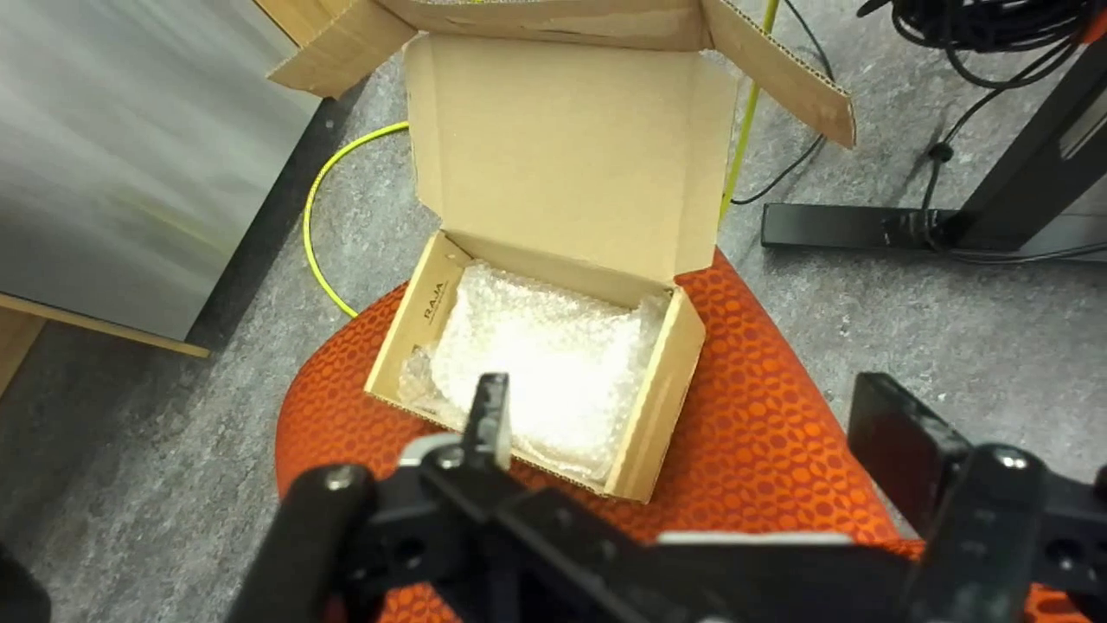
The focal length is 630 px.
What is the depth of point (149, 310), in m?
1.128
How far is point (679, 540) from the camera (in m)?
0.099
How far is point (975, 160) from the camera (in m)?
1.016
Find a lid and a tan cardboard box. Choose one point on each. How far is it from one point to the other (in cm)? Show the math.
Lid: at (571, 135), depth: about 44.2 cm
Tan cardboard box: at (571, 98), depth: about 43.0 cm
Gap across the image: about 2.2 cm
Depth gap = 44.2 - 43.0 = 1.2 cm
Total distance = sqrt(gap across the image^2 + depth gap^2) = sqrt(2.2^2 + 1.2^2) = 2.5 cm
